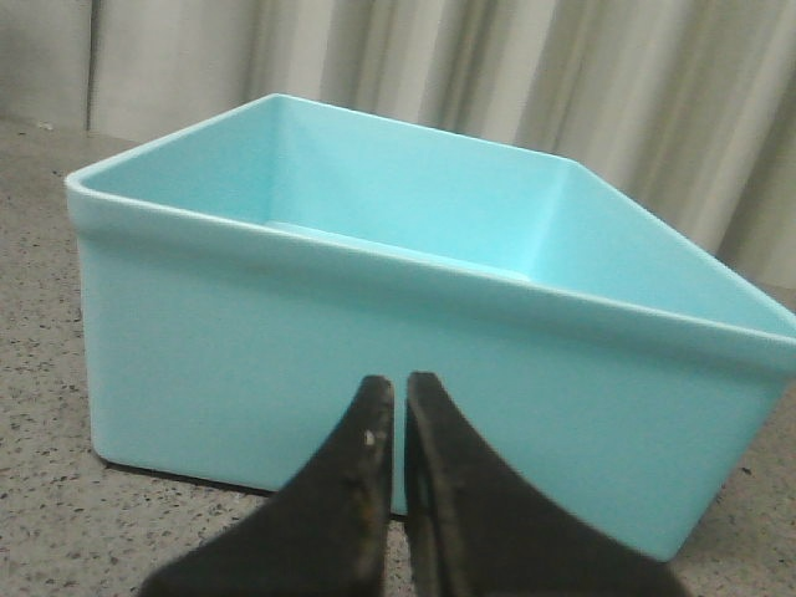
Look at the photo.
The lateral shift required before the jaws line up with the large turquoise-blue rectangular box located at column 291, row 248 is 1.2 inches to the left.
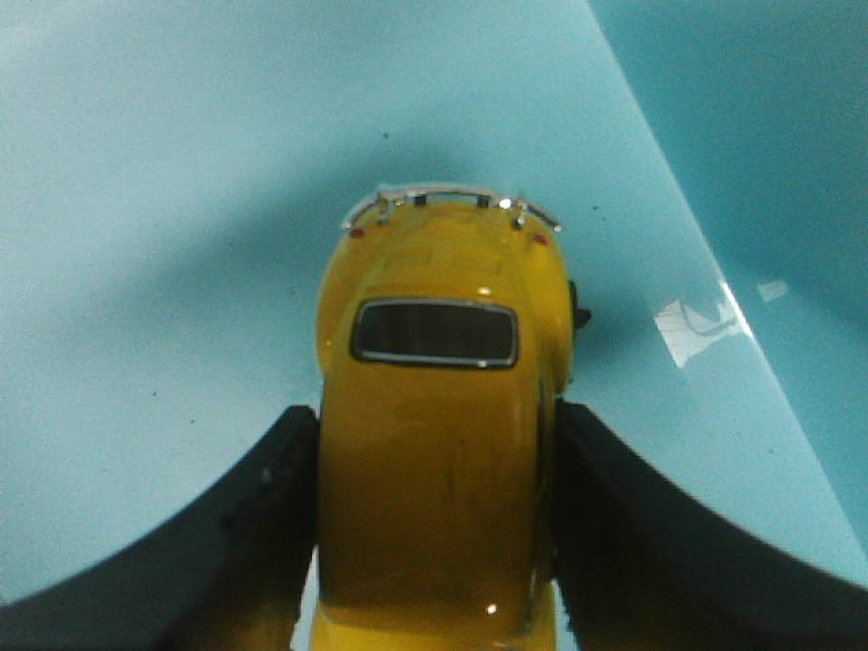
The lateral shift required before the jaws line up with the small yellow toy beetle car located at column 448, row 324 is 0.1 inches to the right.
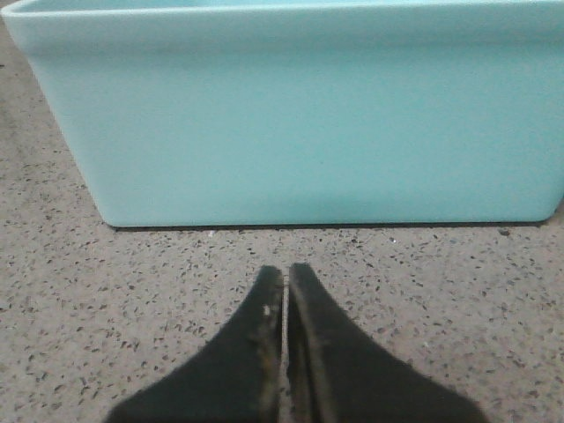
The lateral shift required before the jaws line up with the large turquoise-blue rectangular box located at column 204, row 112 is 1.2 inches to the left.
